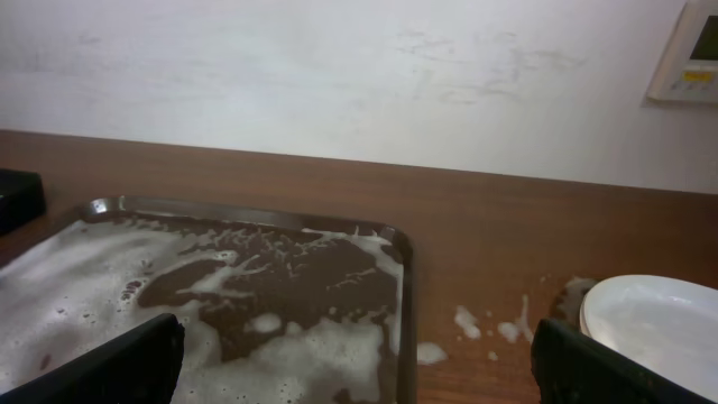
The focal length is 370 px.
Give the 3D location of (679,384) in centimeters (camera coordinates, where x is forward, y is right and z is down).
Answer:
(27.2, 24.3, 13.8)

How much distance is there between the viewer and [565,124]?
1.829 ft

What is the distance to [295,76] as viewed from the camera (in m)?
0.578

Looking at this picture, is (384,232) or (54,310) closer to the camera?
(54,310)

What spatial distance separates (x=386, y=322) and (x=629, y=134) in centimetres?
50.1

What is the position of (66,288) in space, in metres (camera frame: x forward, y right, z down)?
(0.335, -0.269, 0.082)

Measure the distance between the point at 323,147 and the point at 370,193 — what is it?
150 millimetres

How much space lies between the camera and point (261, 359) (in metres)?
0.280

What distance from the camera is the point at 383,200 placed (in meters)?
0.516

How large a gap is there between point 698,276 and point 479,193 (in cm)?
26.0

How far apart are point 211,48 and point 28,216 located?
0.337 m

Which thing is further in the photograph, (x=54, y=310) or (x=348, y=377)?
(x=54, y=310)

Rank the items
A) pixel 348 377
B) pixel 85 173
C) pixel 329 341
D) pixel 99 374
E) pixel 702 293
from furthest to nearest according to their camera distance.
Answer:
1. pixel 85 173
2. pixel 702 293
3. pixel 329 341
4. pixel 348 377
5. pixel 99 374

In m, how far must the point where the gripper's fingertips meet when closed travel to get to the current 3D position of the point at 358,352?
0.212

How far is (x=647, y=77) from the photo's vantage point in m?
0.511

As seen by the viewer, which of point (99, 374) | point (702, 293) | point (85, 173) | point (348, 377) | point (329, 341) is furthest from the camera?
point (85, 173)

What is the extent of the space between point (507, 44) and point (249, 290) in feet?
1.564

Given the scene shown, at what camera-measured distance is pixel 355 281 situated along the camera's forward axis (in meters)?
0.362

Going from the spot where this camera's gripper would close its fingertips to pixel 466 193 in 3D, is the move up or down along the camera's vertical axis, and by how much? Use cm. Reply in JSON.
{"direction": "up", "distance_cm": 4.5}

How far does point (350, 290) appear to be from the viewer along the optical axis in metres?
0.350

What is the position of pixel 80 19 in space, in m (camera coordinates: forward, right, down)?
(0.577, -0.441, -0.290)

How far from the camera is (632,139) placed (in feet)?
1.814

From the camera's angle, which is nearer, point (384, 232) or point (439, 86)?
point (384, 232)

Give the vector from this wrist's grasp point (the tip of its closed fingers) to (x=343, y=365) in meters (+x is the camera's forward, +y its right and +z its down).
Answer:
(0.184, -0.009, 0.091)

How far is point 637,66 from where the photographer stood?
50.7 cm

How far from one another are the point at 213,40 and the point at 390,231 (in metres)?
0.414

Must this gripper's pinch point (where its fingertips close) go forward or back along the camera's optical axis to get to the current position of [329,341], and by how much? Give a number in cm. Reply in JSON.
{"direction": "forward", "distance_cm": 20.2}
